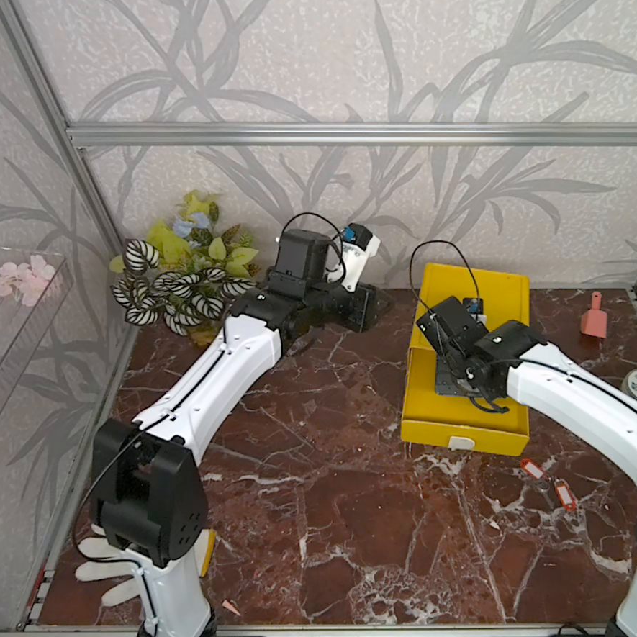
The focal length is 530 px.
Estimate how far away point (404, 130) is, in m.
0.969
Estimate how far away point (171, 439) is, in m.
0.483
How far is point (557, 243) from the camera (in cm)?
119.6
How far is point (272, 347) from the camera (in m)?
0.599
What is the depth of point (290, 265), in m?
0.662
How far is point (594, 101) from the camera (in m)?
0.939
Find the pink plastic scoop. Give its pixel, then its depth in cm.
(594, 322), 115.6 cm
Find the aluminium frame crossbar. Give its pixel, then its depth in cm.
(81, 137), 95.2 cm
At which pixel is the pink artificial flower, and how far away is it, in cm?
(29, 281), 78.2 cm
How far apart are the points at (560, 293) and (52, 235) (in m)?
1.059
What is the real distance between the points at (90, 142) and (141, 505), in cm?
74.2
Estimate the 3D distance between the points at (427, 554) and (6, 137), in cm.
94.2
